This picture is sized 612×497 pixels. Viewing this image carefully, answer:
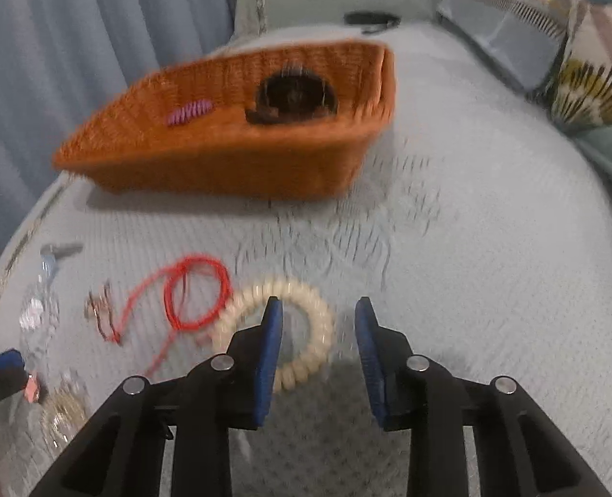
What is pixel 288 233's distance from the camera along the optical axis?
0.562 feet

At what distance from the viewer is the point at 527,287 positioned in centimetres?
12.5

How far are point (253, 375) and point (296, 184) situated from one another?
0.114 metres

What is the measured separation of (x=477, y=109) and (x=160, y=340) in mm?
344

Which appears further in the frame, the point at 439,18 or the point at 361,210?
the point at 439,18

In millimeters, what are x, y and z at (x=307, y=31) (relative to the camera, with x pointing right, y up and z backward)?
(-4, 614, -677)

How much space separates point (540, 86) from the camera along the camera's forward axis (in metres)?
0.259

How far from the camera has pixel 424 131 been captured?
22.6 cm

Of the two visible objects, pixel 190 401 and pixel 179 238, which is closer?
pixel 190 401

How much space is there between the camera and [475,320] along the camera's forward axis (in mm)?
121

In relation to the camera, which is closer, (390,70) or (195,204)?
(390,70)

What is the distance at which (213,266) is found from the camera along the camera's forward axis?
0.162m

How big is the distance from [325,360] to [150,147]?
0.479ft

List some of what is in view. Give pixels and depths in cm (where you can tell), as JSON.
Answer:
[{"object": "cream coil bracelet", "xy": [307, 328]}, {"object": "red cord bracelet", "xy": [197, 294]}, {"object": "blue curtain", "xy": [57, 20]}, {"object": "wicker basket", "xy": [235, 159], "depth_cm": 14.5}, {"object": "purple coil", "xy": [189, 112], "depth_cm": 26.1}]

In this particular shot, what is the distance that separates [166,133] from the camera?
0.261m

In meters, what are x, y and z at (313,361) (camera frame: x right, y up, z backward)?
(0.003, -0.048, -0.119)

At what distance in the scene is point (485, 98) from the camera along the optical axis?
27.5 centimetres

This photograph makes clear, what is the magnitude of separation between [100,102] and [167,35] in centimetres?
30.6
